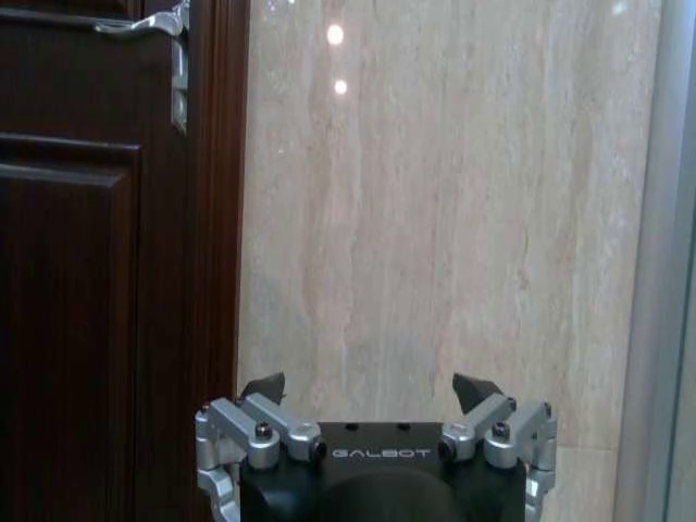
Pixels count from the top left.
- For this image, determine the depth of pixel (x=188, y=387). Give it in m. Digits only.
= 0.43
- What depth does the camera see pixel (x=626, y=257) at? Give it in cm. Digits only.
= 45
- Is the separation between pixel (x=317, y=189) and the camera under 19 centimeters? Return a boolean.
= false
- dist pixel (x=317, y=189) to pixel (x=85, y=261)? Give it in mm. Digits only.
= 381
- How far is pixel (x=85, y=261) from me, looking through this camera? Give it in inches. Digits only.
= 21
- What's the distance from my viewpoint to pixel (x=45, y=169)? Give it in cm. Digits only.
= 52
